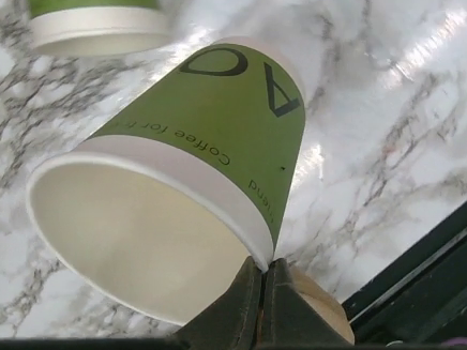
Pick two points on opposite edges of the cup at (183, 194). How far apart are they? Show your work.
Actual size ≈ 11.2 cm
Edges: (78, 271), (303, 108)
Apparent size = √((303 - 78)² + (271 - 108)²) = 278 px
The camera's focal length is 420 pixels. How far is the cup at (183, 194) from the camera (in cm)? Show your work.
Distance = focal length · actual size / apparent size = 420 · 11.2 / 278 = 16.9 cm
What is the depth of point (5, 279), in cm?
38.0
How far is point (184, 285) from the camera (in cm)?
17.1
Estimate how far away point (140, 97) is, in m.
0.14
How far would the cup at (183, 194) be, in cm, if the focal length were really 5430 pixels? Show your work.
Distance = focal length · actual size / apparent size = 5430 · 11.2 / 278 = 218.8 cm
